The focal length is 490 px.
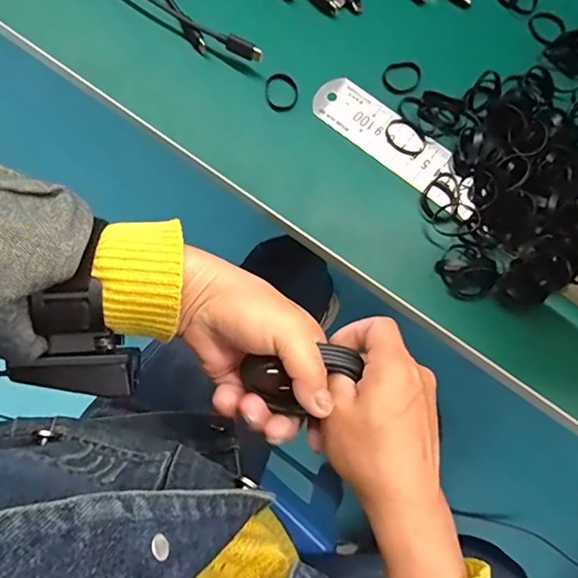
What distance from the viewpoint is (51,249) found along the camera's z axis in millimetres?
235

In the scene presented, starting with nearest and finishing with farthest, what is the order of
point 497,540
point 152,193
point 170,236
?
point 170,236, point 497,540, point 152,193

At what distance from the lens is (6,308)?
0.230 meters

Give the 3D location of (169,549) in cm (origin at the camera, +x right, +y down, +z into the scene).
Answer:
(-4.1, 8.9, 16.8)

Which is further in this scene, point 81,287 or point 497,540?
point 497,540

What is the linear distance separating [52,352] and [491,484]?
3.196 feet

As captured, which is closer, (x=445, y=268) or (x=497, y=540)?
(x=445, y=268)

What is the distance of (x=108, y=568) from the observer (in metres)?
0.143

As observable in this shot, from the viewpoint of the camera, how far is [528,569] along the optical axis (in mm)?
949

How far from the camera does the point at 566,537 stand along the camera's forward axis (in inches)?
36.17

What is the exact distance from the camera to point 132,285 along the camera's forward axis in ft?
0.855

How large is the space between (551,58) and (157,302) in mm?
328

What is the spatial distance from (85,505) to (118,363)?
0.139 m

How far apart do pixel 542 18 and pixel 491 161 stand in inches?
5.59

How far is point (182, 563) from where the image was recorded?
171 mm

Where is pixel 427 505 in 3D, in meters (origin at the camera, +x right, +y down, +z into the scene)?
(0.070, 0.110, 0.254)

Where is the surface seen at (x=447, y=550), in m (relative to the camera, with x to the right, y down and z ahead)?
(0.080, 0.132, 0.251)

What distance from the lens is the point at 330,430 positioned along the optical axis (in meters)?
0.270

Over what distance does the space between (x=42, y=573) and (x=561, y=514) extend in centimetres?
103.7

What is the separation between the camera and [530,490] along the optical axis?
96.9 centimetres

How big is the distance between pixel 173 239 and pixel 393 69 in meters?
0.205

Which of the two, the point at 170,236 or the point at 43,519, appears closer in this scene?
the point at 43,519

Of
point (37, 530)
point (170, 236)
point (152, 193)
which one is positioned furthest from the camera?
point (152, 193)
